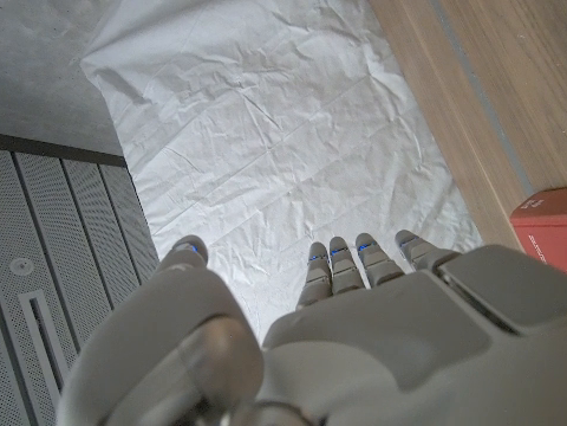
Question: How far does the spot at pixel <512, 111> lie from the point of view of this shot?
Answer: 276 millimeters

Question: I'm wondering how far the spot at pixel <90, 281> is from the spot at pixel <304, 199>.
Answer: 1271 millimeters

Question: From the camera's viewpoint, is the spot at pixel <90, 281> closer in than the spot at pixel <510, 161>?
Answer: no

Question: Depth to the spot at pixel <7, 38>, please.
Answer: 948 millimeters

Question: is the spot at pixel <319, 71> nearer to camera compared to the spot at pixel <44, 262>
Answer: yes

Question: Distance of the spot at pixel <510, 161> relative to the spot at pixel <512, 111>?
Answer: 68 millimeters

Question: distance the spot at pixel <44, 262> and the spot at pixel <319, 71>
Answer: 1386 millimeters

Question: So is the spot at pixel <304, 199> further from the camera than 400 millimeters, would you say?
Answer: yes

